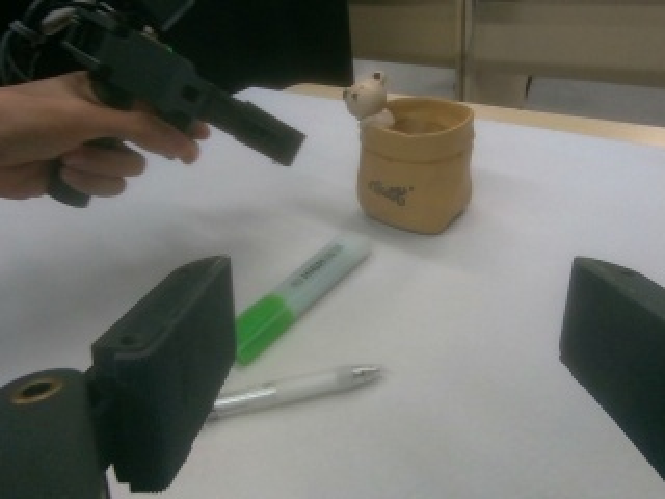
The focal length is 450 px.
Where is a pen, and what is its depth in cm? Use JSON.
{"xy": [273, 394], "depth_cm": 22.0}
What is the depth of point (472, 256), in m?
0.301
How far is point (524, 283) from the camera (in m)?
0.275
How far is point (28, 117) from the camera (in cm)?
24.3
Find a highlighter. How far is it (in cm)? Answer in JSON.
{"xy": [267, 319], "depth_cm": 25.5}
